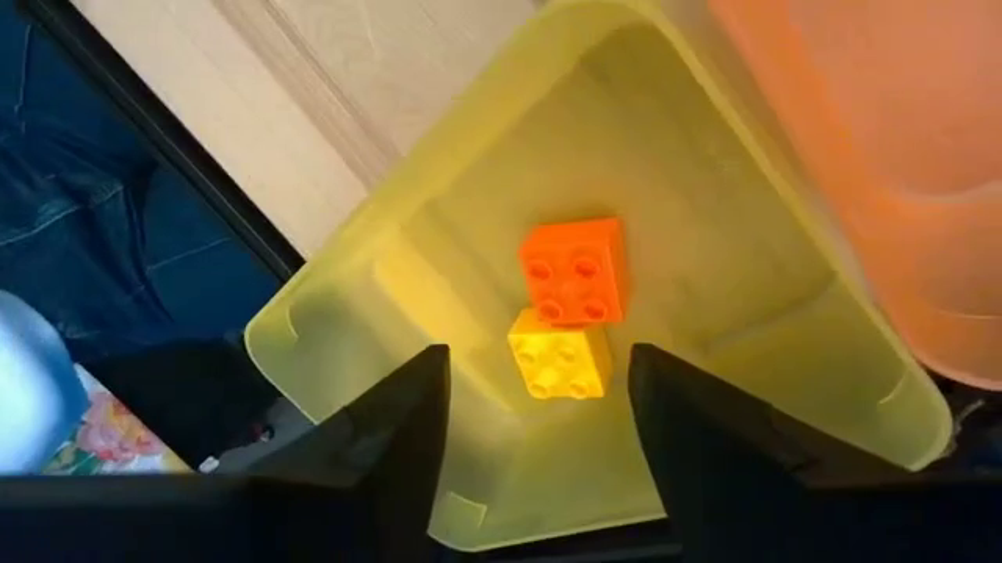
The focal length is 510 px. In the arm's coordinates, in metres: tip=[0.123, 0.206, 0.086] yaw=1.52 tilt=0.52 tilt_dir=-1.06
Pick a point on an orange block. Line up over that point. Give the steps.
Orange block: at (572, 269)
Spot straight below the gripper: (647, 203)
Error right in the picture ≈ -0.016 m
Error up in the picture ≈ -0.016 m
Picture right, in the arm's axes = (cos(yaw), sin(yaw)) = (cos(1.52), sin(1.52)) = (0.051, 0.999)
Picture up, in the arm's axes = (-sin(yaw), cos(yaw)) = (-0.999, 0.051)
Move = error right × picture right + error up × picture up = -0.016 × (0.051, 0.999) + (-0.016) × (-0.999, 0.051) = (0.015, -0.017) m
Goal = tip + move = (0.123, 0.206) + (0.015, -0.017) = (0.138, 0.189) m
Length of the move = √(0.015² + (-0.017)²) = 0.023 m
Already lined up (within 0.02 m)? 0.023 ≥ 0.02, so no
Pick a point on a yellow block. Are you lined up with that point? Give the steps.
Yellow block: at (559, 358)
Spot straight below the gripper: (647, 203)
Error right in the picture ≈ -0.017 m
Error up in the picture ≈ -0.057 m
Picture right, in the arm's axes = (cos(yaw), sin(yaw)) = (cos(1.52), sin(1.52)) = (0.051, 0.999)
Picture up, in the arm's axes = (-sin(yaw), cos(yaw)) = (-0.999, 0.051)
Move = error right × picture right + error up × picture up = -0.017 × (0.051, 0.999) + (-0.057) × (-0.999, 0.051) = (0.056, -0.020) m
Goal = tip + move = (0.123, 0.206) + (0.056, -0.020) = (0.179, 0.186) m
Length of the move = √(0.056² + (-0.020)²) = 0.059 m
Lined up (within 0.02 m)? 0.059 ≥ 0.02, so no
